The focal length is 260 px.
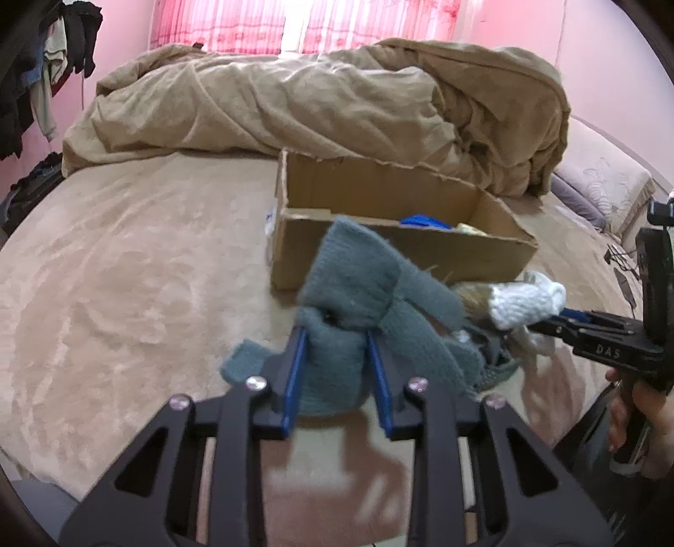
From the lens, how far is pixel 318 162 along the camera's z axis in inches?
9.40

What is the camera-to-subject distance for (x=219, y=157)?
380mm

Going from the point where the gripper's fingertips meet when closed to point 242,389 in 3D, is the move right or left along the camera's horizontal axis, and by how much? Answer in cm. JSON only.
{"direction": "left", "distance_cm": 2.9}

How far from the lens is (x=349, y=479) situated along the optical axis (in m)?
0.113

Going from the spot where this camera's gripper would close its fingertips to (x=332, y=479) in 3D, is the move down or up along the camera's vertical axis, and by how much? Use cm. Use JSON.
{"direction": "down", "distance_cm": 8.3}

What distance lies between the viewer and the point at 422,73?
0.355m

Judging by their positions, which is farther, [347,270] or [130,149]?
[130,149]

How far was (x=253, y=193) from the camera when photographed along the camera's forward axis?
0.303 m

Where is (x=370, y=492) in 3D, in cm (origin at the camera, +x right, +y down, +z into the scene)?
(2.0, 12.8, 10.9)

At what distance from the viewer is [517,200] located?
56.3cm

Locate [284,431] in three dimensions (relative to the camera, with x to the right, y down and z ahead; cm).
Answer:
(-1.5, 4.7, 6.5)

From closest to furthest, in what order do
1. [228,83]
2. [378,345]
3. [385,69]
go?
[378,345] < [228,83] < [385,69]

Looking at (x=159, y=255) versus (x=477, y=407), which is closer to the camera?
(x=477, y=407)

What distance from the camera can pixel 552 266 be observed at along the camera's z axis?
331 mm

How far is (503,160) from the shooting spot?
445mm

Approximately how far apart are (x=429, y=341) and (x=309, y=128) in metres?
0.378

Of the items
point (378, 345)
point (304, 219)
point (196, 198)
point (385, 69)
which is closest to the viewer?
point (378, 345)

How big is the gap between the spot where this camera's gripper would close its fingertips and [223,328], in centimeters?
8.2

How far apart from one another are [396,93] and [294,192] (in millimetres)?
274

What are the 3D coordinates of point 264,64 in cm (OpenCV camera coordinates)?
(-13.7, -40.2, 36.6)

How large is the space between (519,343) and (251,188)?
0.354 m

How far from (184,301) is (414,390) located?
0.169 metres

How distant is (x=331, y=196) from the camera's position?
26.5cm

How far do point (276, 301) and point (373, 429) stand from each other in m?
0.112

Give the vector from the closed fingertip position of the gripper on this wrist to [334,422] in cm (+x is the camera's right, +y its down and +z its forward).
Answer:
(0.0, 5.5, 0.5)

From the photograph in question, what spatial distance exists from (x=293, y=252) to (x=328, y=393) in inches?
3.42

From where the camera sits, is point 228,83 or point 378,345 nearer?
point 378,345
